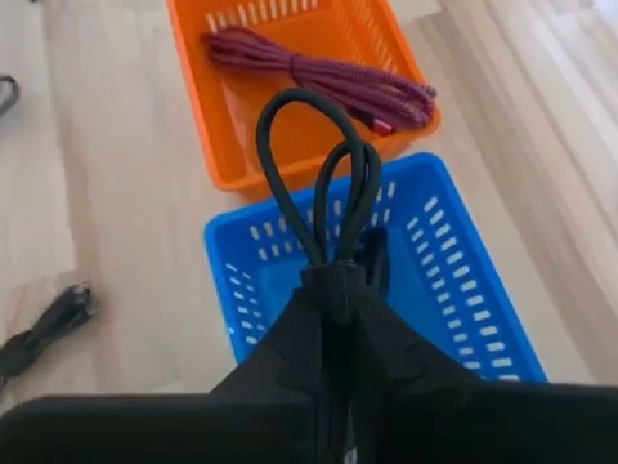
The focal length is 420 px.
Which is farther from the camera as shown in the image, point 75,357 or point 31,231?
point 31,231

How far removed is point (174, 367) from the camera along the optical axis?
0.727 ft

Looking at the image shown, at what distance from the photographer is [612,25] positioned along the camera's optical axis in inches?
11.33

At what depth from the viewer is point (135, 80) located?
0.279m

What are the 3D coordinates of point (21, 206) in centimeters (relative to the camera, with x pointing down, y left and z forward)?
(-1.6, 18.1, 25.1)

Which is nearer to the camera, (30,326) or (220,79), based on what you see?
(30,326)

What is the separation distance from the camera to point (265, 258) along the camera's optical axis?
0.221 m

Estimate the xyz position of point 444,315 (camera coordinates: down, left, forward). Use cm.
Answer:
(4.3, -7.0, 22.1)

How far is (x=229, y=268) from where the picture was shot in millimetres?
191

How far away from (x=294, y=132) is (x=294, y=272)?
0.296 feet

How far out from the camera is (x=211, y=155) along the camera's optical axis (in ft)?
0.641

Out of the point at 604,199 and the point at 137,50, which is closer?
the point at 604,199

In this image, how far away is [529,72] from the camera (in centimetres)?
27.7

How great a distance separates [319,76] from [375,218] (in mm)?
82

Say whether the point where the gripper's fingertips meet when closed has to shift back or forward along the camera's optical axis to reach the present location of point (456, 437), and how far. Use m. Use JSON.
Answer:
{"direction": "back", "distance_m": 0.065}

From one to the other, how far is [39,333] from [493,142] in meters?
0.283

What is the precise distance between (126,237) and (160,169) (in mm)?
48

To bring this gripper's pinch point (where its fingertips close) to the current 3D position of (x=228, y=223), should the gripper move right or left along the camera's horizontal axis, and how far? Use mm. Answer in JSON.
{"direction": "left", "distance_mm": 41}

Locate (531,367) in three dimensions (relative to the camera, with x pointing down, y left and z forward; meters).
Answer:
(0.053, -0.087, 0.168)

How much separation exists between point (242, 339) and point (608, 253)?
0.683 ft

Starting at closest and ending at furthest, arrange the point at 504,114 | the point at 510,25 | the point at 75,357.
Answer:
the point at 75,357, the point at 504,114, the point at 510,25

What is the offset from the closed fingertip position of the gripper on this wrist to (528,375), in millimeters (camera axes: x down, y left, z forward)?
(38, -83, 60)

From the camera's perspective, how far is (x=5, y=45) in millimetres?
290

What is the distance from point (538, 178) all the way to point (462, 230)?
0.332ft

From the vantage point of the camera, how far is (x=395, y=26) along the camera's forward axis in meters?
0.218

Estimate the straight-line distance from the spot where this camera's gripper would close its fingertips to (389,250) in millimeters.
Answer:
134

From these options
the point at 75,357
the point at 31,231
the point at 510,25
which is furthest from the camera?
the point at 510,25
